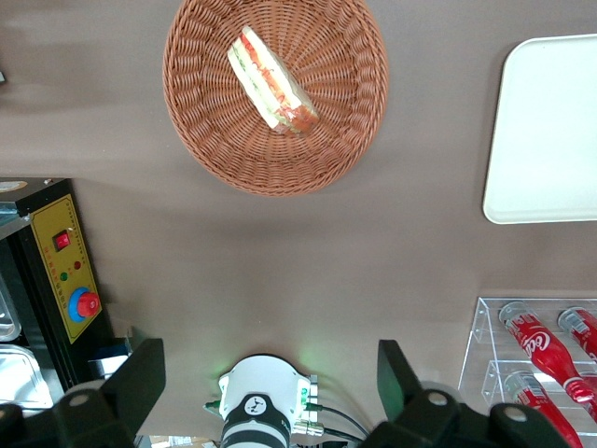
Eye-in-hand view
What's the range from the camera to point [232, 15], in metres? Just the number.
0.477

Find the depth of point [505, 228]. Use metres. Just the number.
0.593

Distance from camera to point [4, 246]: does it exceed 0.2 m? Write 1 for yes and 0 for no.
1

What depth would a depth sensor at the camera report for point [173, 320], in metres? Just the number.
0.706

